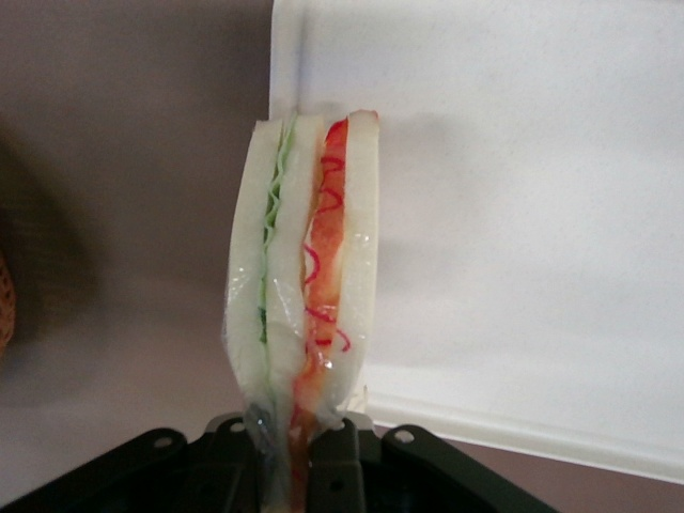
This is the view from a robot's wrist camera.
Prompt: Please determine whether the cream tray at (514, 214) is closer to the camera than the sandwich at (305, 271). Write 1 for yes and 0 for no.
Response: 0

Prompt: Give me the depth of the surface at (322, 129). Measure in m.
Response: 0.167

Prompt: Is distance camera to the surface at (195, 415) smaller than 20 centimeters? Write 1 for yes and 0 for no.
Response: 0

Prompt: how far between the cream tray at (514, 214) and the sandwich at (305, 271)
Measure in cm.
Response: 12.3

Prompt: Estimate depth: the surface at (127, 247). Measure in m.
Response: 0.254

